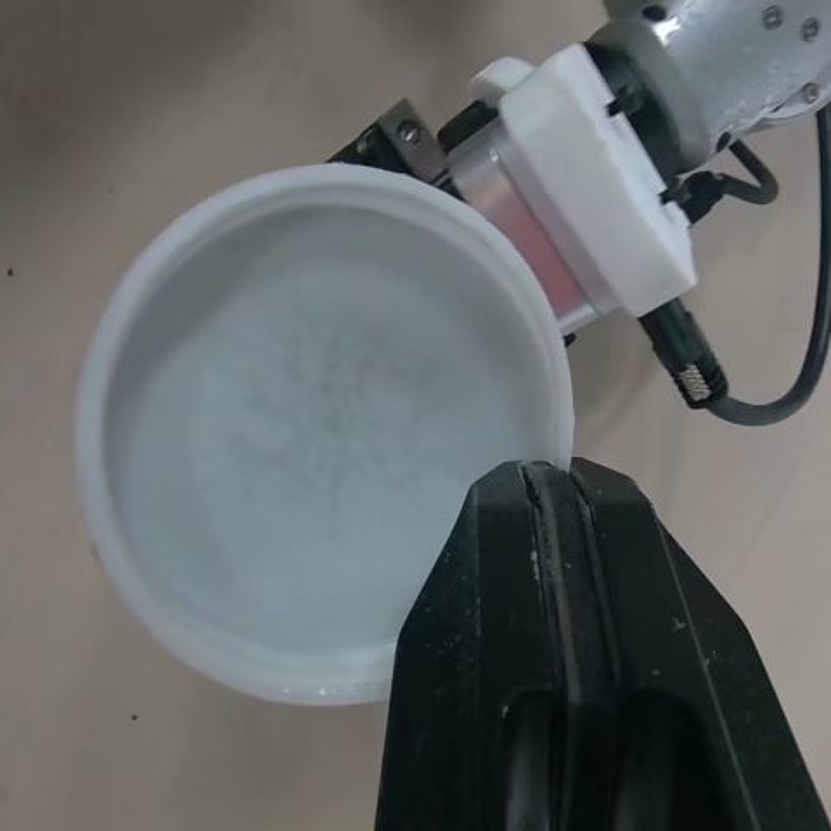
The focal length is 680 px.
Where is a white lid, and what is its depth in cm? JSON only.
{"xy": [329, 347], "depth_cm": 10.4}
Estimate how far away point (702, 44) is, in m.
0.160
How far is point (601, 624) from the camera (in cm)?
6.3
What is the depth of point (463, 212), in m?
0.097
